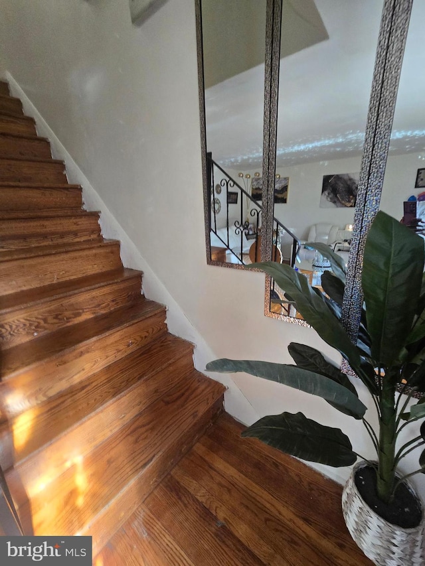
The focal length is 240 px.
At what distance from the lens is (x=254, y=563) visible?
2.92 feet

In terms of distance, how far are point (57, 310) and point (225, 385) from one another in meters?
1.05

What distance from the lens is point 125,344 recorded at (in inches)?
54.7

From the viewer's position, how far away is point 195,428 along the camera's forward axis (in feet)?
4.21

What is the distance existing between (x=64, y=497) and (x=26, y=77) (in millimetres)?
2939

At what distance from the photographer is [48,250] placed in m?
1.45

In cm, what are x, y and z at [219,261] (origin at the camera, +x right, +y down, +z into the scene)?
(4, -11, 124)

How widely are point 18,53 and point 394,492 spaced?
363 cm

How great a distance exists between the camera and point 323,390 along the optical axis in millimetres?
527

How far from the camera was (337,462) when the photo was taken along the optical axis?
0.64m

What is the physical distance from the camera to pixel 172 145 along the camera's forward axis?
1.22 metres

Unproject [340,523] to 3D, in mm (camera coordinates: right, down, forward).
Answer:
(528, 992, 988)

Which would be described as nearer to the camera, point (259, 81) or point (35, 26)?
point (259, 81)

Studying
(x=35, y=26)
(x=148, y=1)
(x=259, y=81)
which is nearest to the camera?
(x=259, y=81)

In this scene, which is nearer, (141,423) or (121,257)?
(141,423)

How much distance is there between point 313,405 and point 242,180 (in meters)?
1.09

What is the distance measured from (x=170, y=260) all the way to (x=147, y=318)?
15.4 inches

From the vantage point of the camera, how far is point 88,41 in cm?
143

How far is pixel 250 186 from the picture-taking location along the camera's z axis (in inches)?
40.0

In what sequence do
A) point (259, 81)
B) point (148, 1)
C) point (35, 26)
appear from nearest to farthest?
point (259, 81), point (148, 1), point (35, 26)

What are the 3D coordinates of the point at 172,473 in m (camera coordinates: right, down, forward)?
(-0.20, 0.94, 1.18)

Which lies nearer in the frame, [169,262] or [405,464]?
[405,464]

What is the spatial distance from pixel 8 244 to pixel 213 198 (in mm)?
1240
